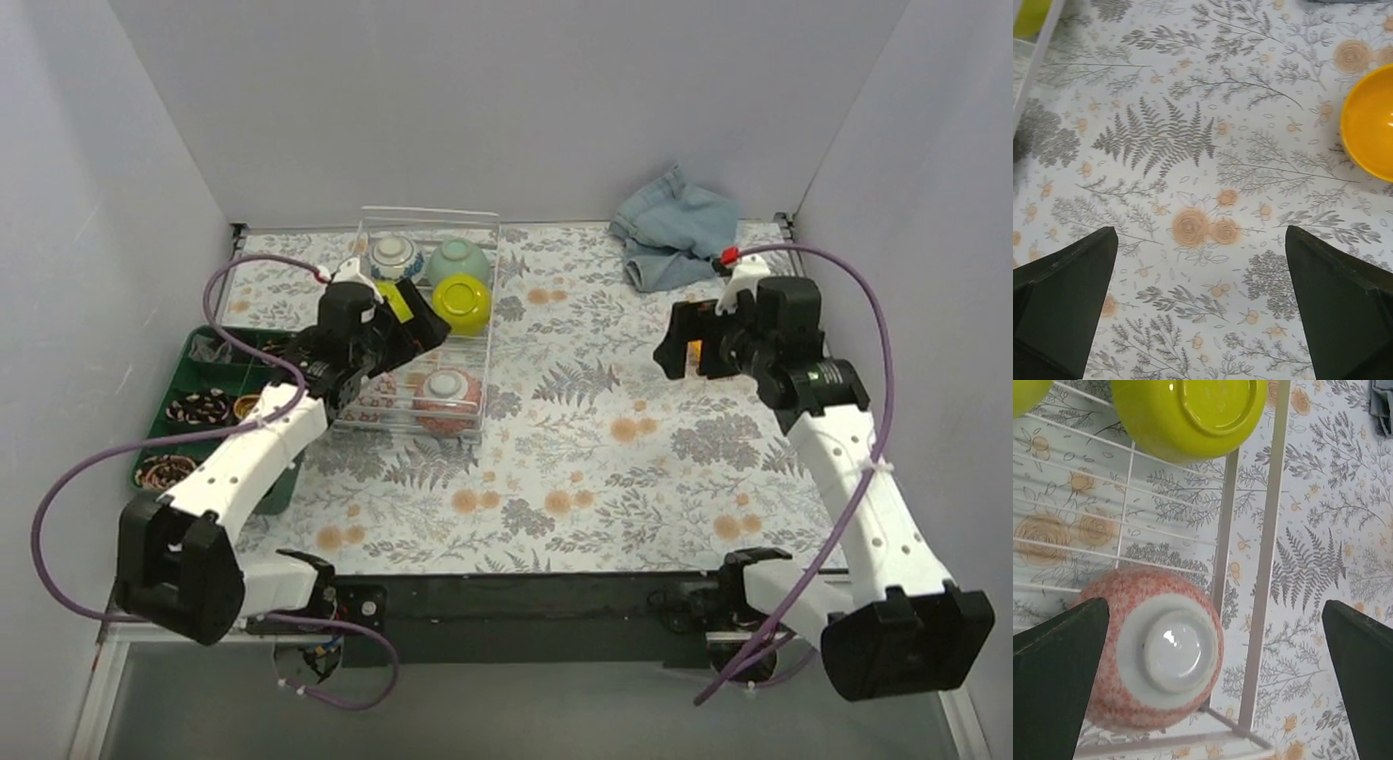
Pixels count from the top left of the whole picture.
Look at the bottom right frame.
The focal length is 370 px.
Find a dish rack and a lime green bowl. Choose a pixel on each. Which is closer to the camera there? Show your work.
Dish rack: at (1274, 485), depth ≈ 26.3 cm
Lime green bowl: at (1188, 391), depth ≈ 22.5 cm
Depths: 22.5 < 26.3
Closer: lime green bowl
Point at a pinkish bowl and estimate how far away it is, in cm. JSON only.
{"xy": [1160, 659], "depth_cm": 20.9}
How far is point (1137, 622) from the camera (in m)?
0.214
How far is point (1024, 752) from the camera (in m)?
0.088
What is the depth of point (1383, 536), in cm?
51.7
